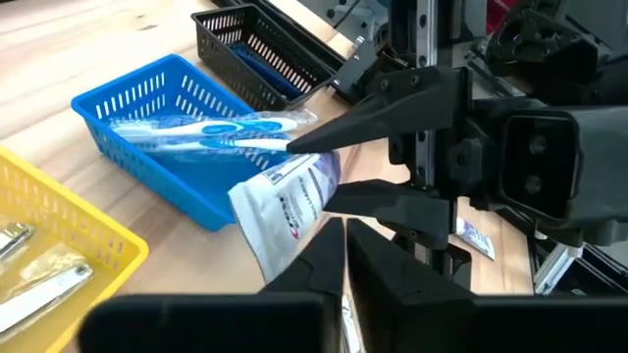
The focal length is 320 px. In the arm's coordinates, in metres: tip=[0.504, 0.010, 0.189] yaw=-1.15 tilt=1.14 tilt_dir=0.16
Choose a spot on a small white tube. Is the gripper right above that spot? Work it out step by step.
Small white tube: at (280, 199)
Where the gripper would land: below the picture
Offset right in the picture ≈ -0.021 m
Offset up in the picture ≈ 0.014 m
Picture right, in the arm's axes = (cos(yaw), sin(yaw)) = (cos(-1.15), sin(-1.15)) = (0.408, -0.913)
Picture up, in the arm's axes = (-sin(yaw), cos(yaw)) = (0.913, 0.408)
Move = offset right × picture right + offset up × picture up = -0.021 × (0.408, -0.913) + 0.014 × (0.913, 0.408) = (0.004, 0.025) m
Target = tip + move = (0.504, 0.010) + (0.004, 0.025) = (0.508, 0.035) m
Length of the move = √(0.004² + 0.025²) = 0.025 m
Lined up (within 0.02 m)? 0.025 ≥ 0.02, so no
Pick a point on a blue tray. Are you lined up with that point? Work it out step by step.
Blue tray: at (167, 88)
Where the gripper would land: below the picture
Offset right in the picture ≈ -0.101 m
Offset up in the picture ≈ 0.222 m
Picture right, in the arm's axes = (cos(yaw), sin(yaw)) = (cos(-1.15), sin(-1.15)) = (0.408, -0.913)
Picture up, in the arm's axes = (-sin(yaw), cos(yaw)) = (0.913, 0.408)
Move = offset right × picture right + offset up × picture up = -0.101 × (0.408, -0.913) + 0.222 × (0.913, 0.408) = (0.161, 0.183) m
Target = tip + move = (0.504, 0.010) + (0.161, 0.183) = (0.665, 0.193) m
Length of the move = √(0.161² + 0.183²) = 0.244 m
Lined up (within 0.02 m)? 0.244 ≥ 0.02, so no
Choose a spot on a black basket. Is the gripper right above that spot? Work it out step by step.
Black basket: at (269, 69)
Where the gripper would land: below the picture
Offset right in the picture ≈ -0.003 m
Offset up in the picture ≈ 0.340 m
Picture right, in the arm's axes = (cos(yaw), sin(yaw)) = (cos(-1.15), sin(-1.15)) = (0.408, -0.913)
Picture up, in the arm's axes = (-sin(yaw), cos(yaw)) = (0.913, 0.408)
Move = offset right × picture right + offset up × picture up = -0.003 × (0.408, -0.913) + 0.340 × (0.913, 0.408) = (0.309, 0.141) m
Target = tip + move = (0.504, 0.010) + (0.309, 0.141) = (0.813, 0.151) m
Length of the move = √(0.309² + 0.141²) = 0.340 m
Lined up (within 0.02 m)? 0.340 ≥ 0.02, so no
